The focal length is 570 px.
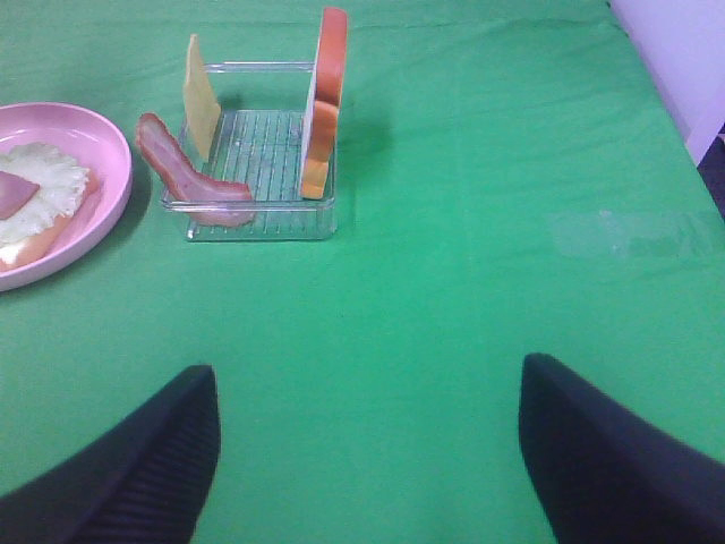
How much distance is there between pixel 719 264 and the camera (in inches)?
17.74

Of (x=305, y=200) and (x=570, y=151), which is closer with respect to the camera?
(x=305, y=200)

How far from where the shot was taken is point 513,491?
0.341 m

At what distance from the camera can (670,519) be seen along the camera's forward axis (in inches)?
2.66

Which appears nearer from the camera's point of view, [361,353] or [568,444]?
[568,444]

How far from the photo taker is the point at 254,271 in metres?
0.445

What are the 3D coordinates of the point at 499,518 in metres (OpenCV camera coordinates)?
(0.079, 0.155, 0.331)

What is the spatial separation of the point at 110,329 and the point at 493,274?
28.8 cm

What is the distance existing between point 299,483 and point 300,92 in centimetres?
39.7

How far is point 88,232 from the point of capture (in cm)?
42.9

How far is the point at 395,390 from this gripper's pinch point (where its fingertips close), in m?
0.269

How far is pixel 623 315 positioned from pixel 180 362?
0.320 metres

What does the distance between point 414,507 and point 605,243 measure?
0.865 feet

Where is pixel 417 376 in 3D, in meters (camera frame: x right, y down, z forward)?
(0.037, 0.086, 0.388)

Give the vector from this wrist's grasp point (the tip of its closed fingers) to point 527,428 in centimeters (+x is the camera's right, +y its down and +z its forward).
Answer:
(3.3, 0.5, -0.4)

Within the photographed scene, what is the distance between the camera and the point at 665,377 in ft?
1.273

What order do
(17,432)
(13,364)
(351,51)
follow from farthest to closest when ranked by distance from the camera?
(351,51)
(13,364)
(17,432)

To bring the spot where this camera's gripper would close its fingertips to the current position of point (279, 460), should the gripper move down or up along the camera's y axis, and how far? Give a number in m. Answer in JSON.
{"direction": "down", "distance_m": 0.098}

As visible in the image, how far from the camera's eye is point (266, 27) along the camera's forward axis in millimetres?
672

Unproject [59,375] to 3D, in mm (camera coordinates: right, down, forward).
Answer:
(-205, 84, 388)

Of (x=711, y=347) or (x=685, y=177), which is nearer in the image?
(x=711, y=347)

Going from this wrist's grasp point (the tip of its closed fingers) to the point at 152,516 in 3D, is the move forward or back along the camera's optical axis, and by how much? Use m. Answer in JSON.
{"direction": "back", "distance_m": 0.035}

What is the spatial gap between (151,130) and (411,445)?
0.292 meters

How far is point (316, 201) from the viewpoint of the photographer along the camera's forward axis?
449mm

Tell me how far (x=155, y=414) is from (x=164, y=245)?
390 mm

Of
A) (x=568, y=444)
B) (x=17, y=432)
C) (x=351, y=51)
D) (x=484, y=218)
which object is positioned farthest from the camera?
(x=351, y=51)

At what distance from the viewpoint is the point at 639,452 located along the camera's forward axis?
0.080 metres
